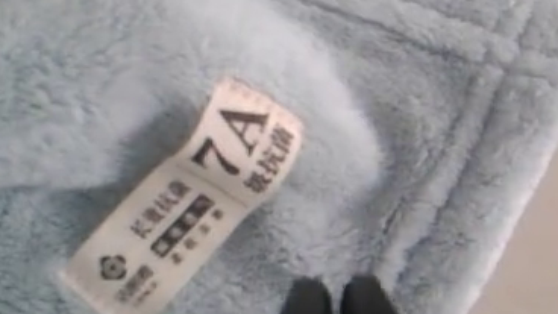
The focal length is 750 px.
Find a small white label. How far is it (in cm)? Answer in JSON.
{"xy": [167, 228], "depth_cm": 14.9}
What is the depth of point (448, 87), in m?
0.158
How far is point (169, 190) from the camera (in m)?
0.147
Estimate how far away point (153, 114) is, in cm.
14.6
